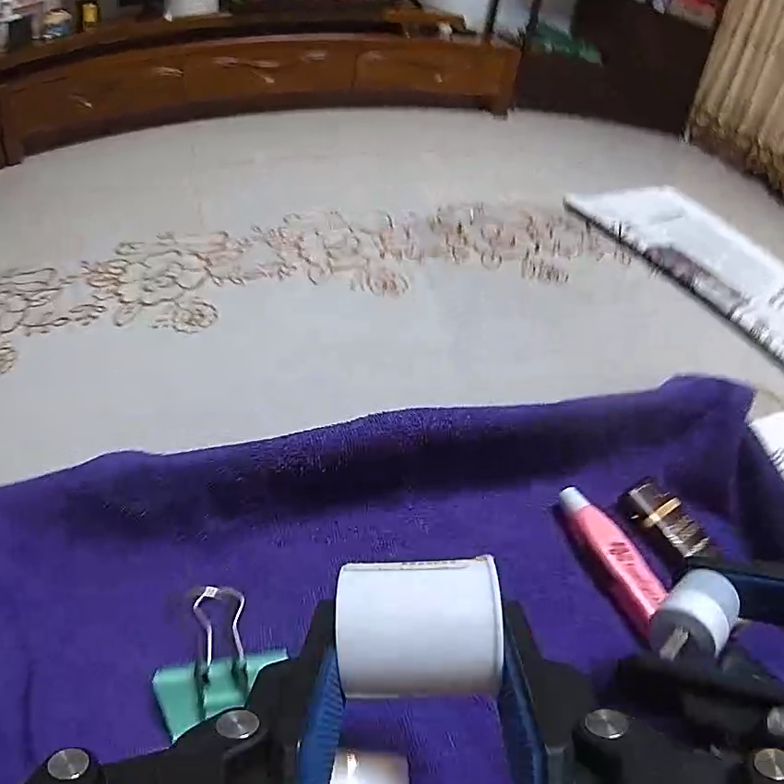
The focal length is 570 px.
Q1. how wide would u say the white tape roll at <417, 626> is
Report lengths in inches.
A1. About 1.2 in, judging by the image.

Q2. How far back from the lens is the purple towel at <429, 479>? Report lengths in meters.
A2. About 0.212 m.

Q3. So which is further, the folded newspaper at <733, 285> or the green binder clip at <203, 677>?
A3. That would be the folded newspaper.

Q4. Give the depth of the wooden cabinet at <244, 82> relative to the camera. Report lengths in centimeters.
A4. The wooden cabinet at <244, 82> sits about 140.0 cm away.

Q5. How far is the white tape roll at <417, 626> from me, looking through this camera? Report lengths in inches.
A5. The camera is 4.0 in from the white tape roll at <417, 626>.

